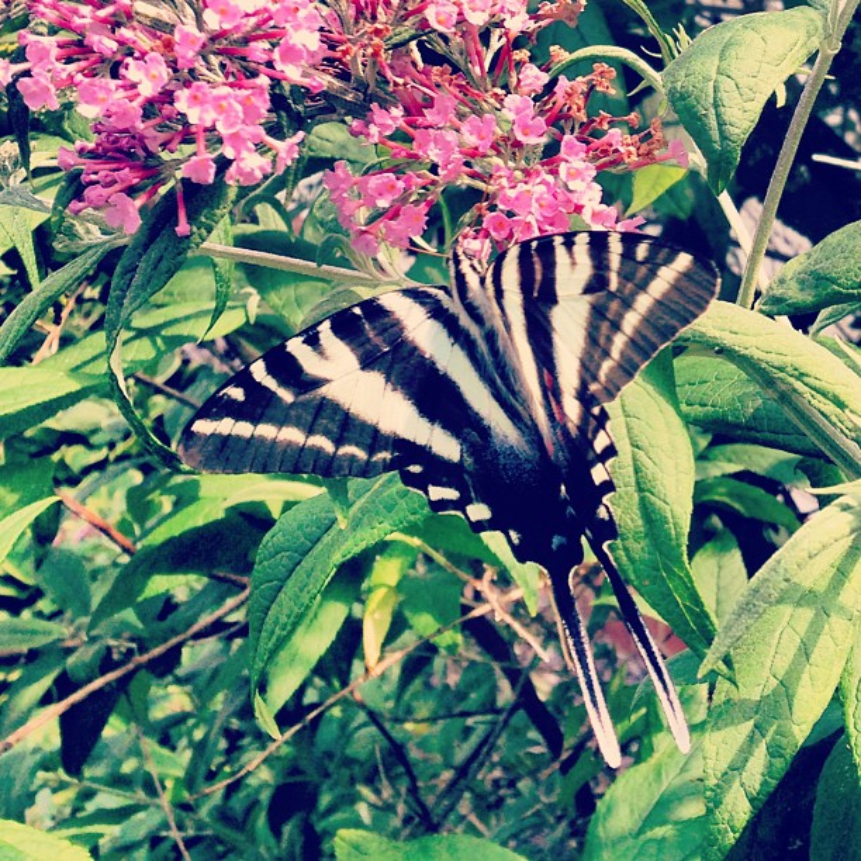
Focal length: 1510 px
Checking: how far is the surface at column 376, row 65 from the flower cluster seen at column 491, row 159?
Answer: 0.016 m
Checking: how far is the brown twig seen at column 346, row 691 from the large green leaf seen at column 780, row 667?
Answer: 0.073 m
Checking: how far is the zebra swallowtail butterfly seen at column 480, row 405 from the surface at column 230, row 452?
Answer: 0.032 m
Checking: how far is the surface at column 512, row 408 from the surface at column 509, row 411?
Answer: 0.001 m
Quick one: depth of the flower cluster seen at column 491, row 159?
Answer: 0.160 m
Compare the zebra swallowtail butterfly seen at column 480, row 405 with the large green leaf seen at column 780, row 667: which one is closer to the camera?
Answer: the large green leaf
